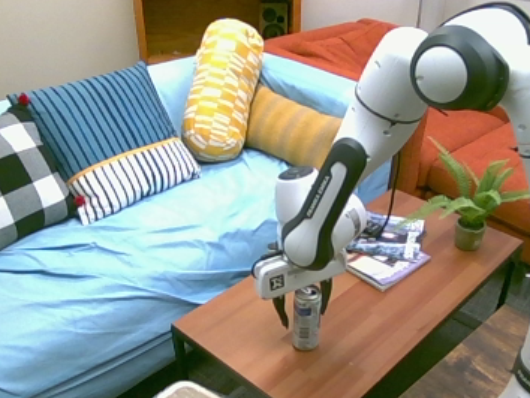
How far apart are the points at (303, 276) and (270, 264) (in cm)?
7.9
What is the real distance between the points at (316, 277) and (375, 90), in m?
0.460
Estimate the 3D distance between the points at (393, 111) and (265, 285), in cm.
45.0
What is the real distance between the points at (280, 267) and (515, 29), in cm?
59.2
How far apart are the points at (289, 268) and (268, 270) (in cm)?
4.6
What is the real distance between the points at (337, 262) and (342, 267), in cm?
1.8
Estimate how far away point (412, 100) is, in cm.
84.2
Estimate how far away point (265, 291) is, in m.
1.168
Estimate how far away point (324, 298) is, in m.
1.258
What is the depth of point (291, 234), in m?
0.997
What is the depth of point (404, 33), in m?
0.818
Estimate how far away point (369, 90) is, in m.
0.861
